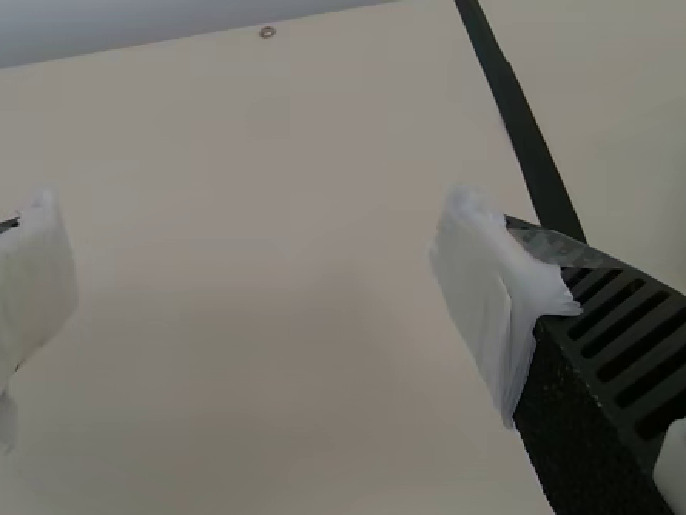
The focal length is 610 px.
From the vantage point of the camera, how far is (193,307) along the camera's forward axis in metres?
0.331

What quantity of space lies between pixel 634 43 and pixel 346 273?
273mm

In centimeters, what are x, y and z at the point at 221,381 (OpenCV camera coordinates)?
(-6.1, 6.2, 30.1)

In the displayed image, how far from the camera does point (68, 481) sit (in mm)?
276

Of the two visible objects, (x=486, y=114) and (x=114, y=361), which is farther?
(x=486, y=114)

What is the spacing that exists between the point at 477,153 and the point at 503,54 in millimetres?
108

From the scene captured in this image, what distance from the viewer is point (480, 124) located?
396 mm

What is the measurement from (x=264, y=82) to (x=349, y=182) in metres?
0.134

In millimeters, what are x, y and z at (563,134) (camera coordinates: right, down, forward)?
(135, -76, 381)

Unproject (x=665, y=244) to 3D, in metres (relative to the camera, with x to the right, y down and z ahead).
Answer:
(0.164, -0.007, 0.322)

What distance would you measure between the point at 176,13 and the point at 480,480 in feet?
1.583

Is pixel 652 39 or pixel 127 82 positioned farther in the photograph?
pixel 127 82

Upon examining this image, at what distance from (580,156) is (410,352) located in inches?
6.54

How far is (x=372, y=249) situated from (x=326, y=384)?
0.085m

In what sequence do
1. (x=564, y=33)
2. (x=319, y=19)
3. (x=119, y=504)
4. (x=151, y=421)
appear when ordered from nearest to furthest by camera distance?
(x=119, y=504) < (x=151, y=421) < (x=564, y=33) < (x=319, y=19)

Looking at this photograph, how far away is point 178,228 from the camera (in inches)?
14.53

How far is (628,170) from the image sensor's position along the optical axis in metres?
0.357

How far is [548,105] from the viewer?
401 mm

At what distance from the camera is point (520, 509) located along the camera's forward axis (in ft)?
0.821

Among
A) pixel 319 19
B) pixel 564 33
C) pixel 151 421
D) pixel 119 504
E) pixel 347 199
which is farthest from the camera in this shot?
pixel 319 19

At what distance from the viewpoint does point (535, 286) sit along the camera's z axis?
90 mm

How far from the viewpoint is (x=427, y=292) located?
12.60 inches

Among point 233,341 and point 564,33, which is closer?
point 233,341
